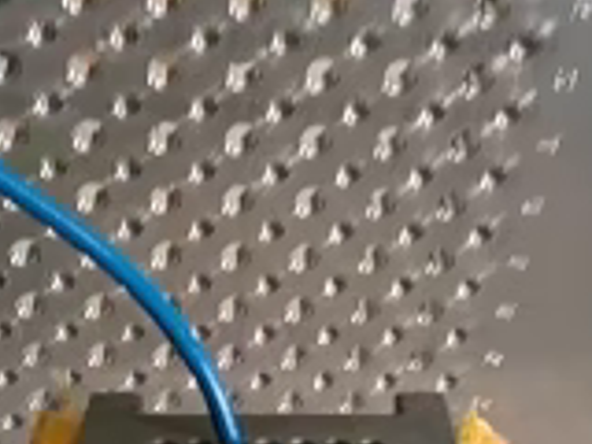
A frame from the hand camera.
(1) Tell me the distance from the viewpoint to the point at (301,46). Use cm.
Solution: 28 centimeters
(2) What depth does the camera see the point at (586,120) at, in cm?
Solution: 30 centimeters
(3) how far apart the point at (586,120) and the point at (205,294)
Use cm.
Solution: 12 centimeters
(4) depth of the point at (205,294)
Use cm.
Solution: 33 centimeters
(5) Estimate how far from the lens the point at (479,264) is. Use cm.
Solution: 33 centimeters
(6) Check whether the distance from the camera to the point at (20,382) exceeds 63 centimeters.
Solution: nope
